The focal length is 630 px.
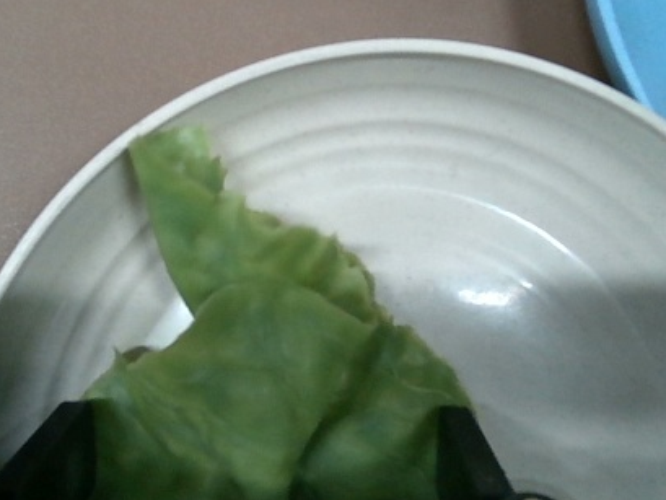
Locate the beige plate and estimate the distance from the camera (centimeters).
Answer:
(564, 228), 16.5 centimeters

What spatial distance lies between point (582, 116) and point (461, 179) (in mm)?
32

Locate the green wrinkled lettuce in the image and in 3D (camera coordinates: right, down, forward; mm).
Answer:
(272,409), at (-12, 32, 129)

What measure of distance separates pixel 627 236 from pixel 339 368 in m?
0.083

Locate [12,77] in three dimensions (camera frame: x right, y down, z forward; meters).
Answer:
(-0.082, -0.044, 0.154)

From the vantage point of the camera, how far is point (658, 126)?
0.144 meters

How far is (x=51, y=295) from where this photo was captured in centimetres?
13.3

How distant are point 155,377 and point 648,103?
0.457ft

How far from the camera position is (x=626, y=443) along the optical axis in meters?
0.169

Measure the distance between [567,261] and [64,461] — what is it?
0.129m

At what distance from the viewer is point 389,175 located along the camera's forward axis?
0.160 m

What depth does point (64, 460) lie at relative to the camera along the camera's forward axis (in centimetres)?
13.2

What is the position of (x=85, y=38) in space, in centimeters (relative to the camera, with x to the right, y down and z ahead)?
(-6.4, -5.5, 15.8)

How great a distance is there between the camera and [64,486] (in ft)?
0.435

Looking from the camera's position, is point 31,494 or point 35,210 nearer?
point 31,494

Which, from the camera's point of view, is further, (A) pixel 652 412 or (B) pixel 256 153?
(A) pixel 652 412

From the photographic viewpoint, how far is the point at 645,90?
0.565 ft

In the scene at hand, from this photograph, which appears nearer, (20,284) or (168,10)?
(20,284)

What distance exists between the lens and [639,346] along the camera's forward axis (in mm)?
167
